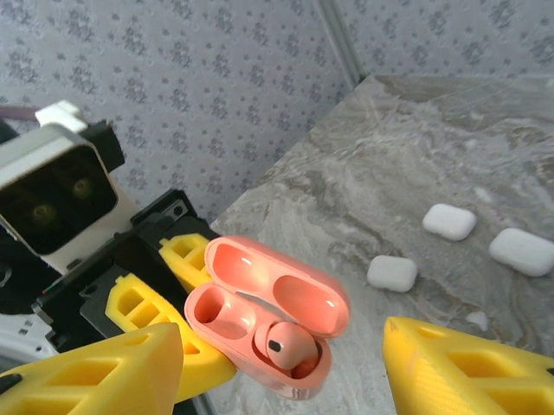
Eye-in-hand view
**Does the ray from the fingers go within 5 centimetres of the case seen at (227, 313)?**
yes

**How far forward, along the gripper's axis, is the case seen at (227, 313) from the tips of the jaws? [centimeters] Round it. Leave out the unit.**
3

